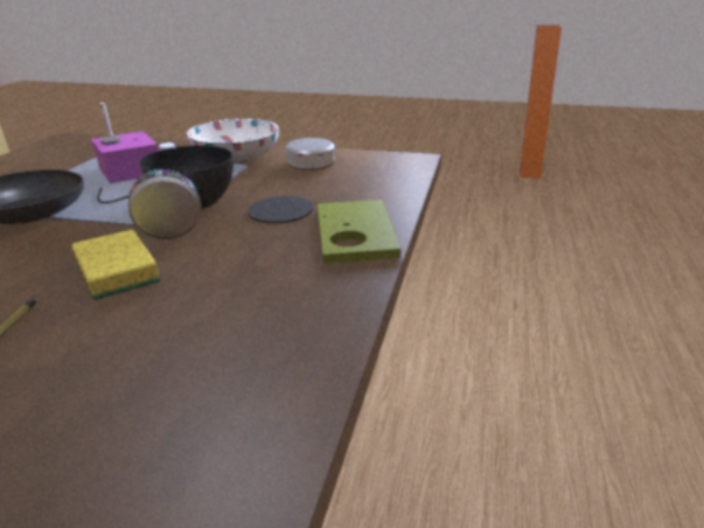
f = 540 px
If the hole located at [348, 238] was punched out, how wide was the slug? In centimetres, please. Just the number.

5

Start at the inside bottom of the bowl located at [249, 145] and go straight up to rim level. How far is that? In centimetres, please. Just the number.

5

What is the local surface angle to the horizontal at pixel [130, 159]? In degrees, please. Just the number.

90

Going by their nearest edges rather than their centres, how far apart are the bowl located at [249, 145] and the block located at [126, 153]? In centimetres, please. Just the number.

6

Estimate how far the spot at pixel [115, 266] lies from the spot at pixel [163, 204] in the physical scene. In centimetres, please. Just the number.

12

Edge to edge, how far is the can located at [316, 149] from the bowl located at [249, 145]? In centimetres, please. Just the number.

2

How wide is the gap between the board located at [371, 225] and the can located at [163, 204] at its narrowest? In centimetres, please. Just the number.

15

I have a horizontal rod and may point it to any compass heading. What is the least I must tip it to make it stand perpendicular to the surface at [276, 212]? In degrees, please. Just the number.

90

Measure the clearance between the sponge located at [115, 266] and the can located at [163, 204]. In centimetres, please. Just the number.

1

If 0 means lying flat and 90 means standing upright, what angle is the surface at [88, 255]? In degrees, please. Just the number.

0

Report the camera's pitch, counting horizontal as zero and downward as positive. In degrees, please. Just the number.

29

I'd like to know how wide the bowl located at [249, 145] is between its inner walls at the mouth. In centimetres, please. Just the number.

15

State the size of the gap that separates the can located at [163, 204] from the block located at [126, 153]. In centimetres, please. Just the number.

22

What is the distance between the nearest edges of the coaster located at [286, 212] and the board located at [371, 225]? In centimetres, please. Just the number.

1

